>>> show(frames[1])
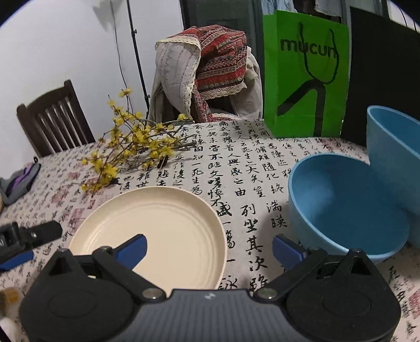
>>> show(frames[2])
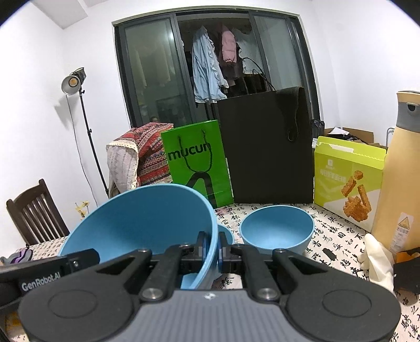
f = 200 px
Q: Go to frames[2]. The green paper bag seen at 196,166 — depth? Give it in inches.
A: The green paper bag seen at 196,166 sits about 23.1 inches away.
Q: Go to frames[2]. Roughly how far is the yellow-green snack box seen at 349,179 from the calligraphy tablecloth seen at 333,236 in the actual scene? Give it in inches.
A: 5.7 inches or so.
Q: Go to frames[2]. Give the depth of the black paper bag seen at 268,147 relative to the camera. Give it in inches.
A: The black paper bag seen at 268,147 sits about 21.0 inches away.
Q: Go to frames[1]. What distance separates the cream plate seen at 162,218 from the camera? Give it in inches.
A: Roughly 10.2 inches.
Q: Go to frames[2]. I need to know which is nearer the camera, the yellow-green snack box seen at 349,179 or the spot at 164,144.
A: Should be the yellow-green snack box seen at 349,179.
